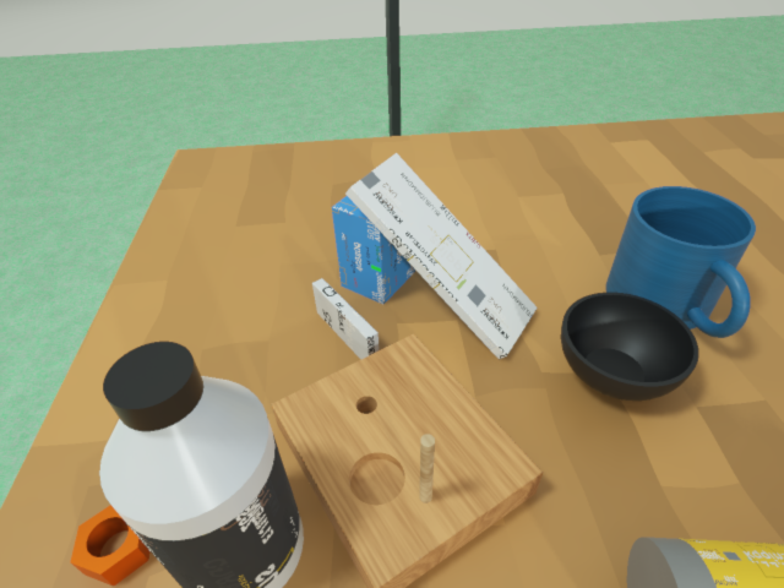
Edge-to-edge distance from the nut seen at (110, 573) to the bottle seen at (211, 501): 16 millimeters
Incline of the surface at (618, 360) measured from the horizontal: 0 deg
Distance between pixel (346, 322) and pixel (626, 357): 199 millimeters
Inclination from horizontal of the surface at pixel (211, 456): 56 deg
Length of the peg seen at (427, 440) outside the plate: 54 millimeters
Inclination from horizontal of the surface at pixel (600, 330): 50 deg
